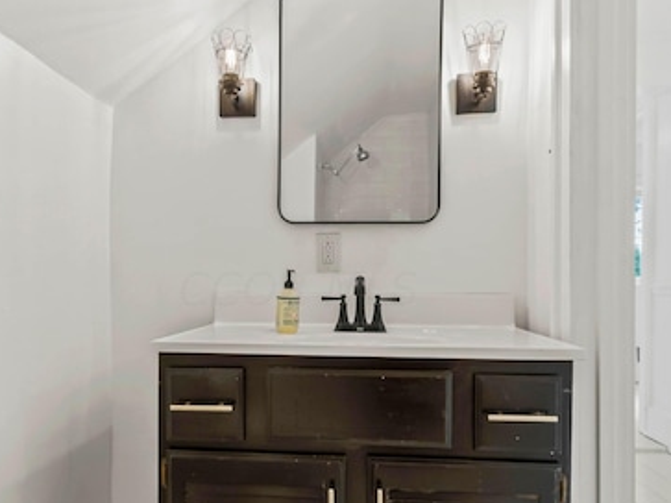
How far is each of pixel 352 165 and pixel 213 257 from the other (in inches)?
21.8

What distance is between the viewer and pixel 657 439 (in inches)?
138

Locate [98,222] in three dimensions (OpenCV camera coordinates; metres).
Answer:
(-0.78, -0.09, 1.92)

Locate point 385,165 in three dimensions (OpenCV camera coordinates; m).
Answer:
(0.16, -0.27, 1.96)

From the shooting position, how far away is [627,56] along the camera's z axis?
1.57 metres

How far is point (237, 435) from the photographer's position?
1.39m

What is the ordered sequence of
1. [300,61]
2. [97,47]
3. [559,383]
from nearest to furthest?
1. [559,383]
2. [97,47]
3. [300,61]

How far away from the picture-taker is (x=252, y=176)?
1.99m

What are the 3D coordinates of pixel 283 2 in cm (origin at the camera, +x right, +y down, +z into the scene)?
(-18, -82, 201)

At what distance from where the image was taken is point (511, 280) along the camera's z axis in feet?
6.32

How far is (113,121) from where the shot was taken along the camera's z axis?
2009mm

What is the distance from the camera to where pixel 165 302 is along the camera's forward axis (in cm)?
198

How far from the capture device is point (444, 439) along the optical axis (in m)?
1.37

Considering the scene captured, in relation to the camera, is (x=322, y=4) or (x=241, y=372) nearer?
(x=241, y=372)

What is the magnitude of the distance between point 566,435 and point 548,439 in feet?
0.15

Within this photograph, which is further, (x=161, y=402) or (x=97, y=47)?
(x=97, y=47)

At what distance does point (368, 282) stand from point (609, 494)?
2.92 feet

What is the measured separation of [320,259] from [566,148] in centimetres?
80

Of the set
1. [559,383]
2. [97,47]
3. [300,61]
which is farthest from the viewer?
[300,61]

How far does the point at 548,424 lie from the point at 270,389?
2.11ft

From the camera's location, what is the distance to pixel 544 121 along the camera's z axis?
1749 mm

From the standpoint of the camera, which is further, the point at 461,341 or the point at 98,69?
the point at 98,69

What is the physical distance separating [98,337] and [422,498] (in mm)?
1163
